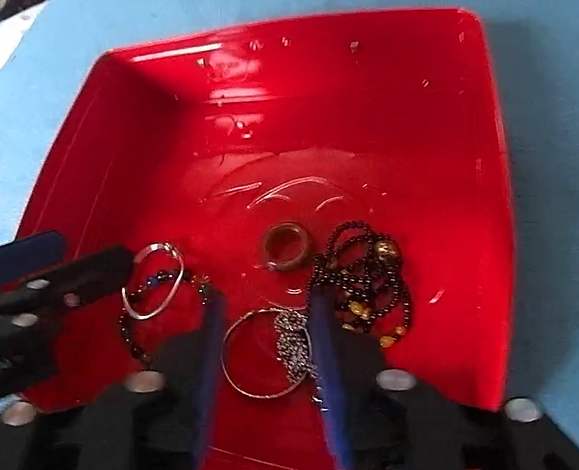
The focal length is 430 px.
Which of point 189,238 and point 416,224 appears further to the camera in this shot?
point 189,238

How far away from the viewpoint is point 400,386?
2.80 inches

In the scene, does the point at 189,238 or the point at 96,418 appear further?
the point at 189,238

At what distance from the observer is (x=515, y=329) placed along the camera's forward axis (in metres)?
0.175

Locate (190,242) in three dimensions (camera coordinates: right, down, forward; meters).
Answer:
(-0.057, 0.005, 0.244)

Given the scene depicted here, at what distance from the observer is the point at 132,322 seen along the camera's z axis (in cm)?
23.3

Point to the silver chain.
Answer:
[294, 346]

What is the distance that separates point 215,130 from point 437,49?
0.149 meters

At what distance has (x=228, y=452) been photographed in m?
0.190

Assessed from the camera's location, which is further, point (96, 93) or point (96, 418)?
point (96, 93)

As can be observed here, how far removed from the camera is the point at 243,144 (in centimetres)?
26.1

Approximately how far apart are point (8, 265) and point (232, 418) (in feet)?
0.426

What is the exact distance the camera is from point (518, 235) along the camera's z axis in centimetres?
19.1

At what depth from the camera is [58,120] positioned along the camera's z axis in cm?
33.9

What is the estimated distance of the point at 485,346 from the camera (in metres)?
0.158

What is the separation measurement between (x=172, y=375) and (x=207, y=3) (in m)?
0.362

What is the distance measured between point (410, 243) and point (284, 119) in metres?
0.111

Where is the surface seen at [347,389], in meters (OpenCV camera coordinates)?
(0.011, 0.028, 0.074)
